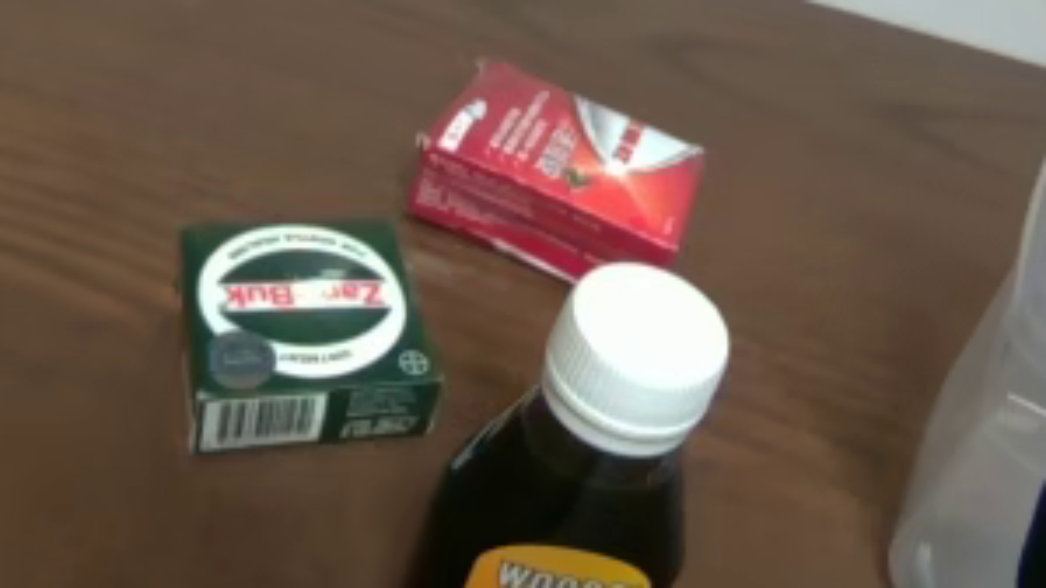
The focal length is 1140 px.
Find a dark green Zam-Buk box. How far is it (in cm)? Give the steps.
Pixel: (316, 372)
Edge pixels: (192, 339), (422, 323)
Span in pixels = sqrt((422 - 192)^2 + (339 - 323)^2) = 231 px
Physical span ≈ 6.0 cm
Depth = focal length * physical span / span in pixels = 1140 * 6.0 / 231 = 29.6 cm
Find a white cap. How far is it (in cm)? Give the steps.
Pixel: (641, 341)
Edge pixels: (591, 445), (676, 276)
Span in pixels = sqrt((676 - 591)^2 + (445 - 276)^2) = 189 px
Physical span ≈ 3.4 cm
Depth = focal length * physical span / span in pixels = 1140 * 3.4 / 189 = 20.5 cm
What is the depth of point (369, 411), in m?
0.295
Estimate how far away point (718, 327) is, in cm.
20.1
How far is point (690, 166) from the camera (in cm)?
38.6
